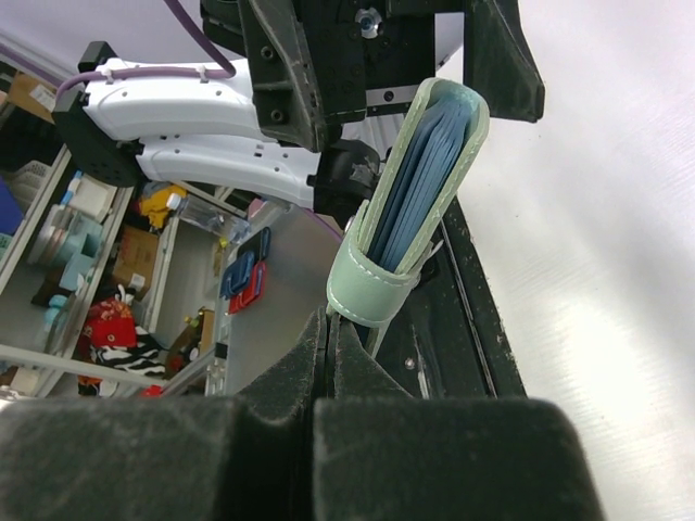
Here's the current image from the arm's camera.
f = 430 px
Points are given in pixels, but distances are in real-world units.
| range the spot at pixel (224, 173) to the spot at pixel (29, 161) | 243 centimetres |
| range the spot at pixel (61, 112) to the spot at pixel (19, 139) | 247 centimetres |
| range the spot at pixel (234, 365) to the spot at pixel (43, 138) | 233 centimetres |
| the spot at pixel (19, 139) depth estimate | 226 centimetres |
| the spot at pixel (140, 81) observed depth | 38 centimetres |
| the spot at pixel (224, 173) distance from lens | 46 centimetres |
